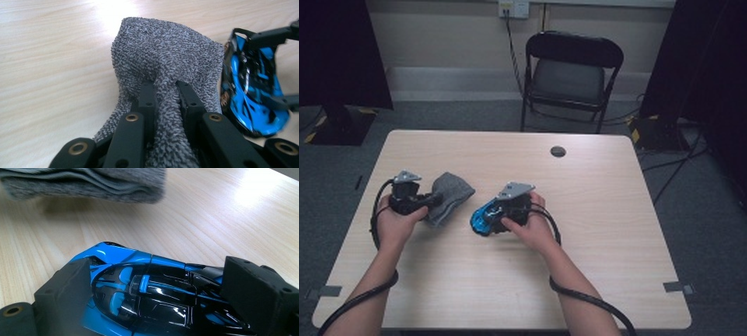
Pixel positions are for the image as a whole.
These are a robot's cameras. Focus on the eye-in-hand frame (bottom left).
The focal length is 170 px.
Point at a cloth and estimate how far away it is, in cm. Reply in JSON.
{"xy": [81, 178], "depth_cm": 13.8}
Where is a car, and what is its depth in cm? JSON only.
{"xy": [151, 295], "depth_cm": 9.4}
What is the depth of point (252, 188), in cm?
24.3
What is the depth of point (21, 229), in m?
0.164
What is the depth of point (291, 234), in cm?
18.5
